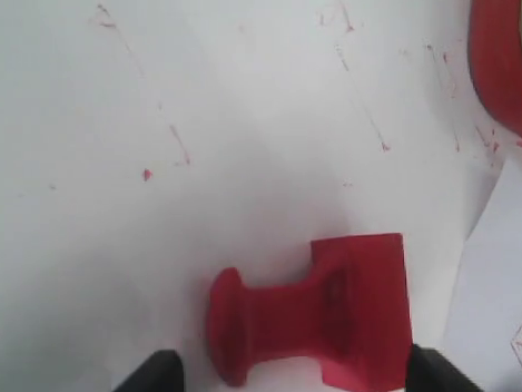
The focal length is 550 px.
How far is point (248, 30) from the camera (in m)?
0.17
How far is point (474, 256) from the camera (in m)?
0.21
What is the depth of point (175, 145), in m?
0.15
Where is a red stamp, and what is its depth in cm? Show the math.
Location: (317, 317)
Edges: (205, 327), (408, 312)
Size in pixels = √((408 − 205)² + (327 − 312)²) = 204 px
True size ≈ 5.6 cm
Depth = focal length × true size / size in pixels = 550 × 5.6 / 204 = 15.1 cm
